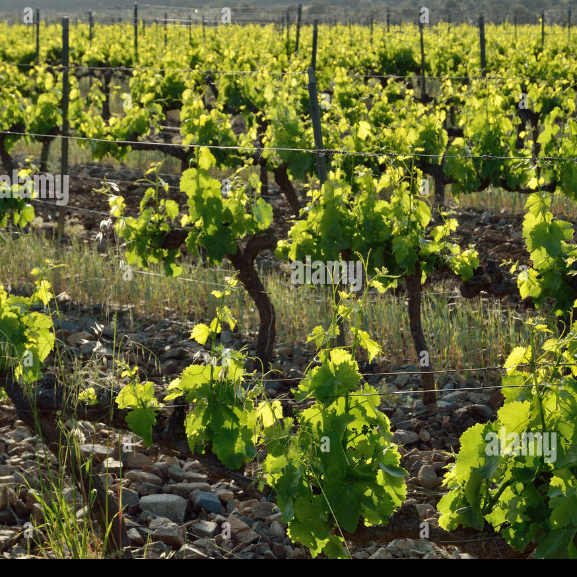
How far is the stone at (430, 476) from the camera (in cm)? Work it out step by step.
Endpoints: (428, 463), (428, 489)
Actual size ≈ 14.4 cm
Apparent size = 489 - 463 = 26 px
Focal length ≈ 840 px
Distance from the camera = focal length * actual size / apparent size = 840 * 14.4 / 26 = 465.2 cm
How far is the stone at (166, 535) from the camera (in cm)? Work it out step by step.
Endpoints: (149, 525), (184, 539)
Actual size ≈ 18.6 cm
Apparent size = sqrt((184 - 149)^2 + (539 - 525)^2) = 38 px
Distance from the camera = focal length * actual size / apparent size = 840 * 18.6 / 38 = 411.2 cm
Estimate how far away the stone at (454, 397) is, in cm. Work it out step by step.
Endpoints: (441, 396), (467, 395)
Actual size ≈ 17.9 cm
Apparent size = sqrt((467 - 441)^2 + (396 - 395)^2) = 26 px
Distance from the camera = focal length * actual size / apparent size = 840 * 17.9 / 26 = 578.3 cm
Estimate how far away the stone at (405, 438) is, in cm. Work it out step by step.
Endpoints: (392, 436), (419, 438)
Actual size ≈ 16.9 cm
Apparent size = sqrt((419 - 392)^2 + (438 - 436)^2) = 27 px
Distance from the camera = focal length * actual size / apparent size = 840 * 16.9 / 27 = 525.8 cm
